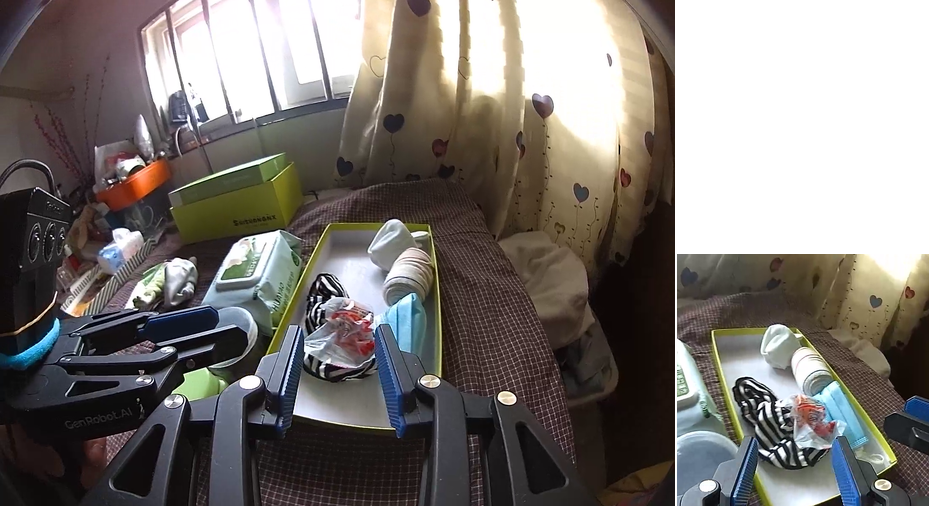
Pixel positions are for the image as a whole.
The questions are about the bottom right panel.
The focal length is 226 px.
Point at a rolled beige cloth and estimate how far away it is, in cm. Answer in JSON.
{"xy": [809, 371], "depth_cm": 28.7}
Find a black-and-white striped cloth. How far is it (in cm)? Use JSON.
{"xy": [765, 422], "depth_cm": 23.1}
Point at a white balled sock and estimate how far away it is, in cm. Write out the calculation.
Pixel: (780, 349)
Edges: (769, 364), (789, 328)
Span in pixels = sqrt((789 - 769)^2 + (364 - 328)^2) = 41 px
Actual span: about 6.4 cm
Depth = focal length * actual span / span in pixels = 226 * 6.4 / 41 = 35.3 cm
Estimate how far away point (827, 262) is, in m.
0.58
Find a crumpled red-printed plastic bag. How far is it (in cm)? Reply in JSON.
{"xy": [812, 422], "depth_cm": 22.8}
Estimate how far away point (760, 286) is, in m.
0.59
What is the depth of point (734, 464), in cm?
9.3
